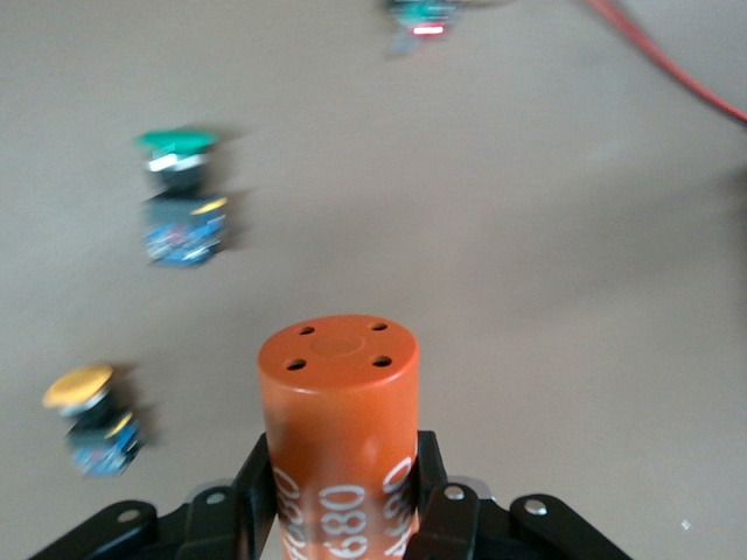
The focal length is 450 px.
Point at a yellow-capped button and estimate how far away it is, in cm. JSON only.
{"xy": [78, 385], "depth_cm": 31.8}
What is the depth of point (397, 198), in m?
0.284
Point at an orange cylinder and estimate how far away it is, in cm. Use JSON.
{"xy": [339, 376], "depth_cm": 11.3}
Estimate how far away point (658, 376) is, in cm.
31.5
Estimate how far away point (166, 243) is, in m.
0.274
